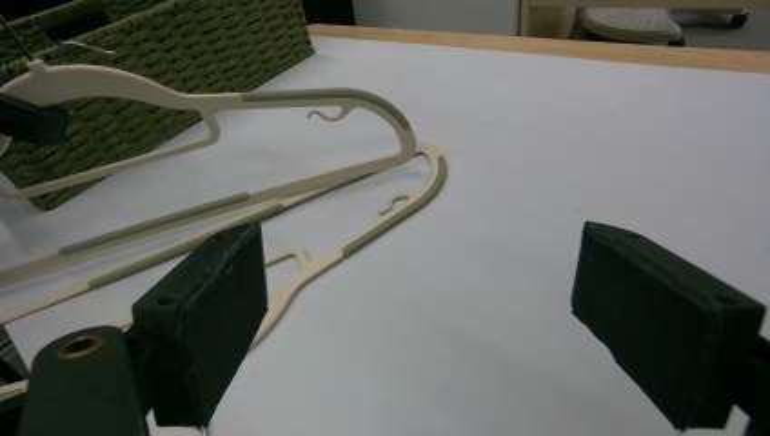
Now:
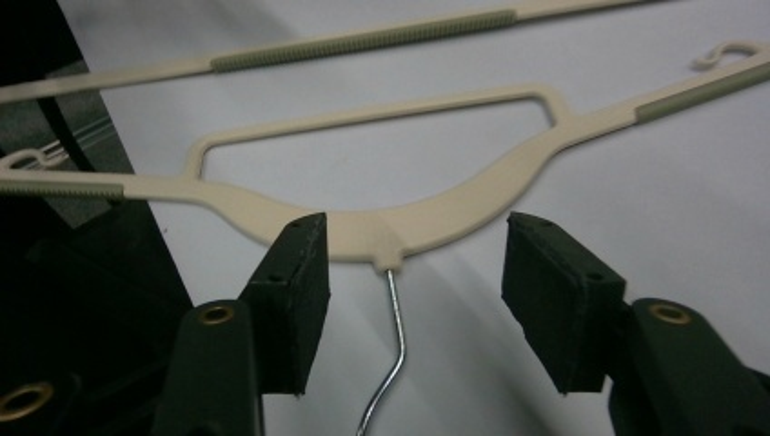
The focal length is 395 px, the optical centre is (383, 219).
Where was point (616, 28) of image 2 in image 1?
[342, 197]
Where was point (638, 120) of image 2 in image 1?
[345, 254]
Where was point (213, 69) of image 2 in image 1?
[89, 288]
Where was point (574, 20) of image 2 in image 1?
[320, 198]
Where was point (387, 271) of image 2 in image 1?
hidden
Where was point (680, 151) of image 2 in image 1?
[367, 266]
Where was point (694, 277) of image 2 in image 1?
[365, 338]
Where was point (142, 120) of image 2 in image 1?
[37, 339]
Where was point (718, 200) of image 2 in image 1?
[382, 290]
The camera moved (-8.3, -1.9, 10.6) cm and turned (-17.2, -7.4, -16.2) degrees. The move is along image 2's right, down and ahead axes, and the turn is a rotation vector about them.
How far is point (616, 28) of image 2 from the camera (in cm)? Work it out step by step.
Match in image 1: (342, 197)
Lens distortion: small
With the camera's turn undone = (342, 197) rotated by (17.2, 7.4, 16.2) degrees = (418, 70)
Shift in x = 418 − 616 = -198 px
Pixels from centre = 418 − 383 = 35 px
Depth = (focal length × move right − pixels from centre × move ahead) / shift = (395 × (-8.3) − 35 × 10.6) / (-198) = (-3278.5 − 371) / (-198) = -3649.5 / (-198) = 18.4 cm
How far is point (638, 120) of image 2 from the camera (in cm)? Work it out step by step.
Match in image 1: (345, 254)
Lens distortion: small
With the camera's turn undone = (345, 254) rotated by (17.2, 7.4, 16.2) degrees = (404, 131)
Shift in x = 404 − 638 = -234 px
Pixels from centre = 404 − 383 = 21 px
Depth = (focal length × move right − pixels from centre × move ahead) / shift = (395 × (-8.3) − 21 × 10.6) / (-234) = (-3278.5 − 222.6) / (-234) = -3501.1 / (-234) = 15.0 cm
